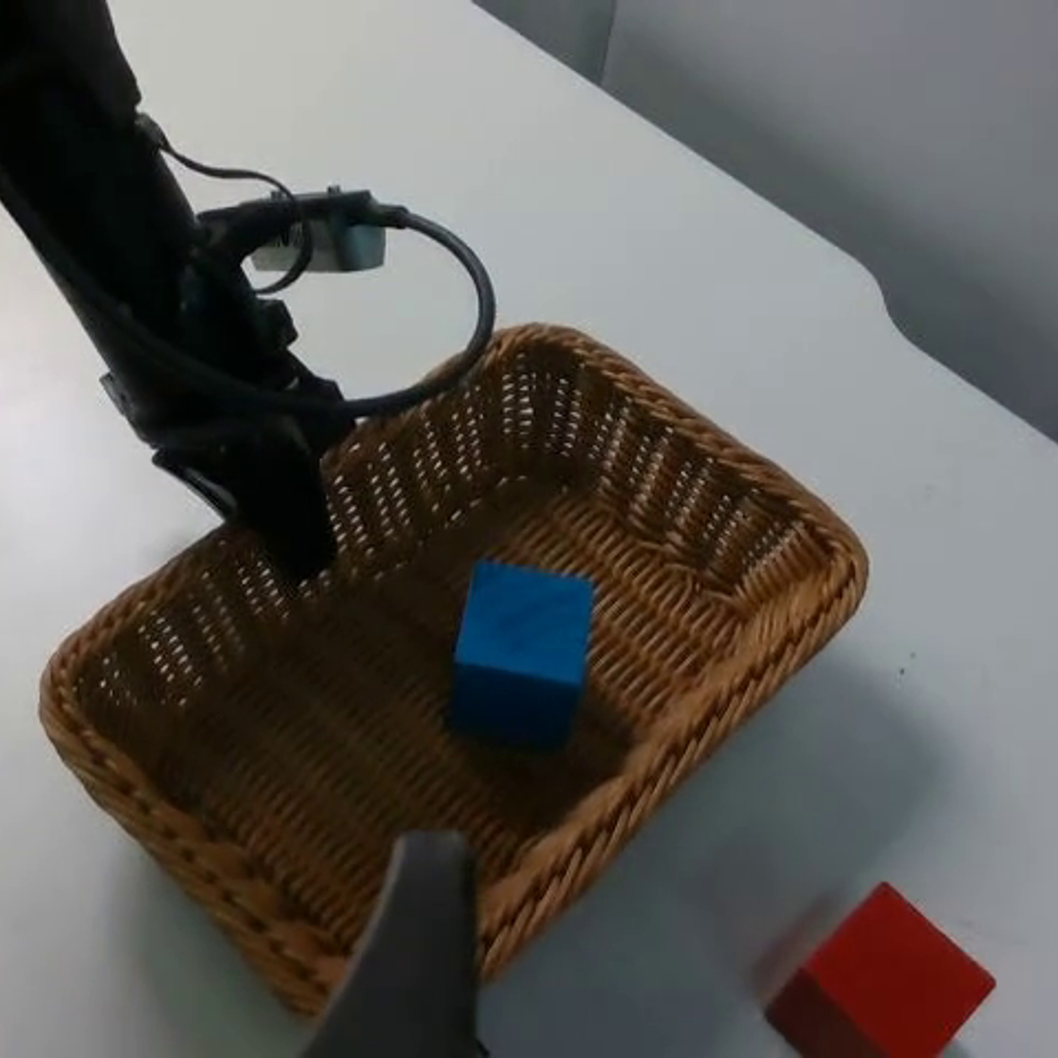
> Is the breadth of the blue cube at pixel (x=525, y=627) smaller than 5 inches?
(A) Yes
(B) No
(A) Yes
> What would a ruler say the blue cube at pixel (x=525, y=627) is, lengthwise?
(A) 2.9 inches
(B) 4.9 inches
(A) 2.9 inches
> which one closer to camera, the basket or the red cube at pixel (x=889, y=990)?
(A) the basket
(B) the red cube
(B) the red cube
